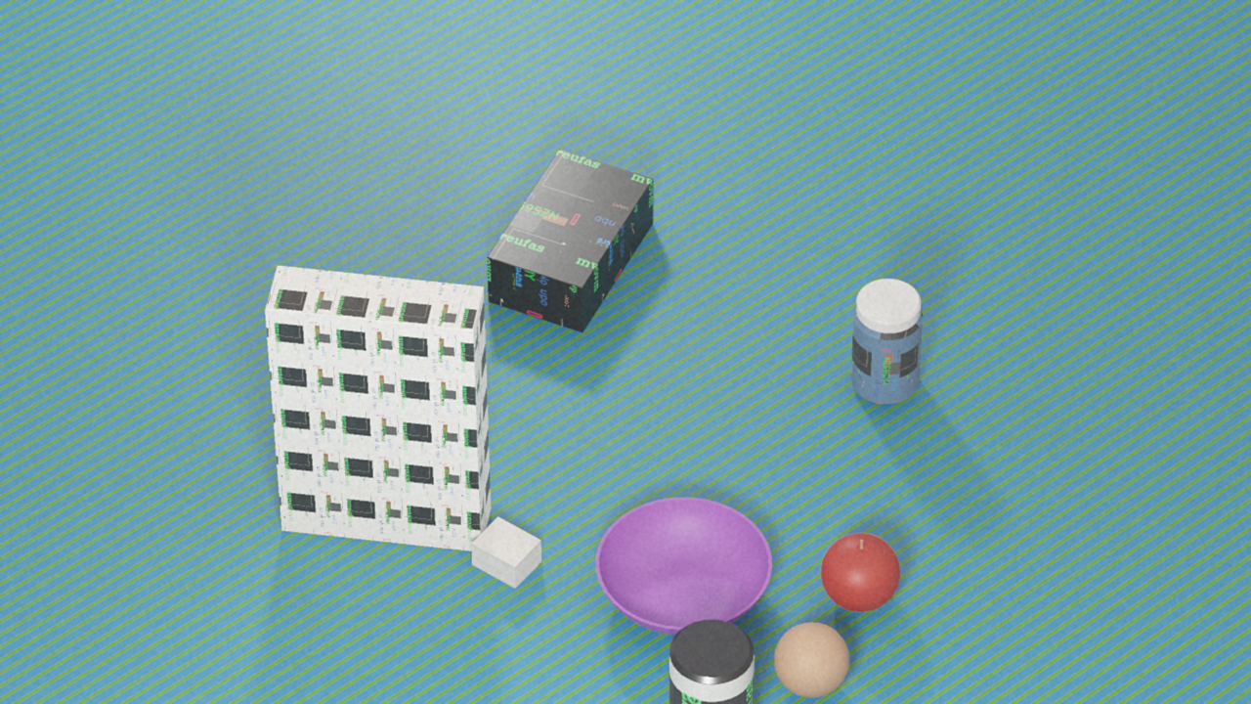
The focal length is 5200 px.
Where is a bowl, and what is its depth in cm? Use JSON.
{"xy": [683, 563], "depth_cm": 473.5}
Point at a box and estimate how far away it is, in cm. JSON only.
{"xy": [570, 241], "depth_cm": 494.1}
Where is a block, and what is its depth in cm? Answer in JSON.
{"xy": [506, 552], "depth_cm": 471.1}
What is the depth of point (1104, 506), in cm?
478.8
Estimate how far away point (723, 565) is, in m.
4.730
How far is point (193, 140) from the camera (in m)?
5.127
